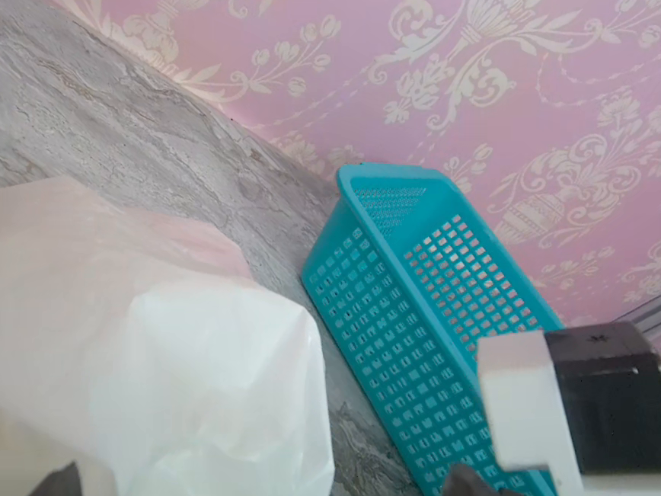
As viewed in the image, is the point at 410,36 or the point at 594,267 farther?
the point at 594,267

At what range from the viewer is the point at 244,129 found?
59.1 cm

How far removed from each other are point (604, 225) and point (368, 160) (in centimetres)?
38.6

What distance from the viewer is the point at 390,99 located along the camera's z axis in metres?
0.627

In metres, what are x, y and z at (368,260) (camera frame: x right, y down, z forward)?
(0.028, 0.008, 0.428)

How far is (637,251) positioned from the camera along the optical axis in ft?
2.870

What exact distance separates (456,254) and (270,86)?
289mm

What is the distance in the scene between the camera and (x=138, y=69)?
0.502 meters

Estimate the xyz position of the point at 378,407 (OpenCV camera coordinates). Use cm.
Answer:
(3.7, 12.3, 45.2)

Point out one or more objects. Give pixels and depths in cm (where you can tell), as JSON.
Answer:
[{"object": "plastic bag", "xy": [11, 367]}, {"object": "basket", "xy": [409, 321], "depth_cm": 41.2}]

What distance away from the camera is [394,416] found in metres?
0.442

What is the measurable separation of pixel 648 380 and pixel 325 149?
1.755 feet

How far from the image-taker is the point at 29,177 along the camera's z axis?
1.081 feet

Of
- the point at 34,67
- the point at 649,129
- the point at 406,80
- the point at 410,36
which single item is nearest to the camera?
the point at 34,67

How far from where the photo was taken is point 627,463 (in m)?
0.161

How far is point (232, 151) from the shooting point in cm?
54.5

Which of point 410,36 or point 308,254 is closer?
point 308,254

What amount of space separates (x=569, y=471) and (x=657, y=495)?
2.1 centimetres
